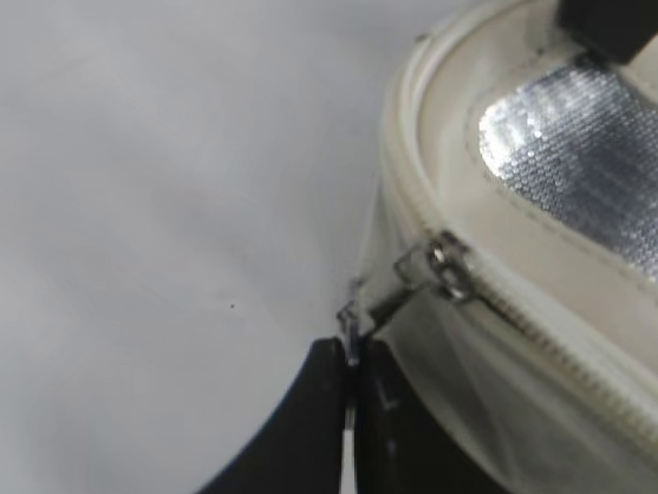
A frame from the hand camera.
Point to the cream zipper track.
Answer: (572, 369)
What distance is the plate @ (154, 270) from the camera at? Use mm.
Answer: not in view
